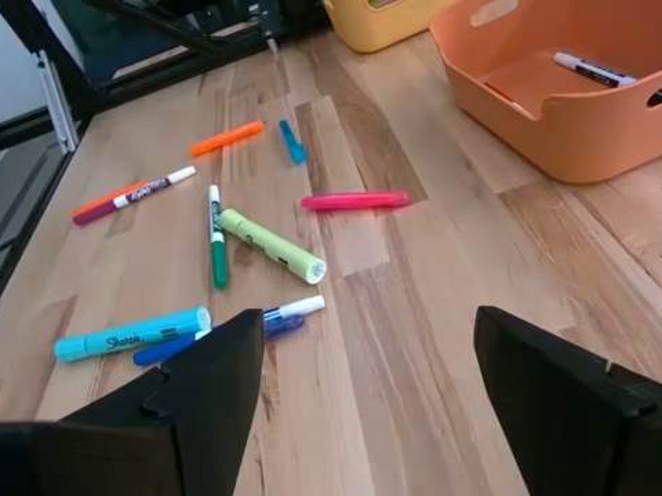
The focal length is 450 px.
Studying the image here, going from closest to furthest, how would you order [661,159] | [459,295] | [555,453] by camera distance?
[555,453] < [459,295] < [661,159]

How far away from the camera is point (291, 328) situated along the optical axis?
293mm

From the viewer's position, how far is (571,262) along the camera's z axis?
0.268m

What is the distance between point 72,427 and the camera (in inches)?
1.60

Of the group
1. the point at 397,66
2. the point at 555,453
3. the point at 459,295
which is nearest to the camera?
the point at 555,453

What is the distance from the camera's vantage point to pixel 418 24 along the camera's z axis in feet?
1.790

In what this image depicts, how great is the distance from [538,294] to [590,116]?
10.6 cm

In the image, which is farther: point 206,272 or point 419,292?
point 206,272

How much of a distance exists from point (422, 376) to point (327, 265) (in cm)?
11.3

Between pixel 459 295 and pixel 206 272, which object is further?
pixel 206 272

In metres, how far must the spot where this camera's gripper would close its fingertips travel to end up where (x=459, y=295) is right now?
0.180

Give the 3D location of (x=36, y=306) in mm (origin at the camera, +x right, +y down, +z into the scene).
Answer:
(-264, 53, 399)

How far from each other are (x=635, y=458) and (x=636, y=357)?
19.9cm

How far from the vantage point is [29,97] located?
3119 mm

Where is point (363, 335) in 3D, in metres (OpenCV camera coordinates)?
(0.020, 0.054, 0.276)

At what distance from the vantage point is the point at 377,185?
375mm

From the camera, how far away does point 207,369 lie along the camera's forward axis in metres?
0.073

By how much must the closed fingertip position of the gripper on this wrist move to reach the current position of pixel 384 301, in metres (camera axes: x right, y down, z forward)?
(0.023, 0.016, 0.181)

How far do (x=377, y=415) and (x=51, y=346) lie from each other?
27.3 cm

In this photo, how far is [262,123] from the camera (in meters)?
0.514

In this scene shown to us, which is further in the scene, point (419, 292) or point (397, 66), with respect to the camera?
point (397, 66)

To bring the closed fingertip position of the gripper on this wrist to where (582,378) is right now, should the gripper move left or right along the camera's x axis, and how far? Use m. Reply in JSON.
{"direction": "right", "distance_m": 0.028}

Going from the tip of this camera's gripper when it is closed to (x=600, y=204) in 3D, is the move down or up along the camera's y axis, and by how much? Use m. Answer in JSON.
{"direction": "up", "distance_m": 0.047}

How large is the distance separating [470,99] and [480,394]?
9.94 inches

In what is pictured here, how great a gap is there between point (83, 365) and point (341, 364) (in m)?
0.200

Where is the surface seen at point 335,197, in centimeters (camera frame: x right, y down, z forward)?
(0.4, -4.1, 36.3)

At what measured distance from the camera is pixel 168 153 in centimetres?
53.5
